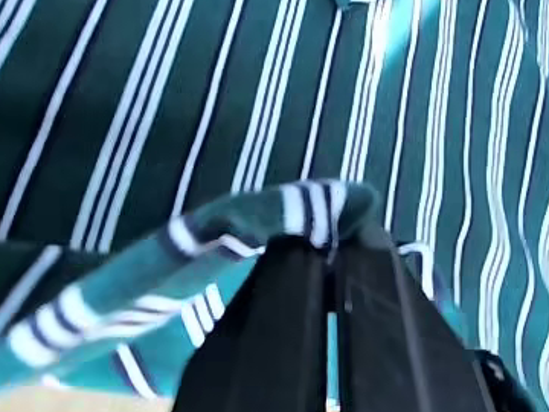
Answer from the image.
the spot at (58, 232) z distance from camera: 12.6 cm
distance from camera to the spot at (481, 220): 20.1 cm
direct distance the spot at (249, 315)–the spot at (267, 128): 10.4 cm
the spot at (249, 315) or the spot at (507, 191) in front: the spot at (249, 315)
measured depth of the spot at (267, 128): 16.3 cm
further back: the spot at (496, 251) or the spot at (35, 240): the spot at (496, 251)
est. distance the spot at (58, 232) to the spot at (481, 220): 16.6 cm
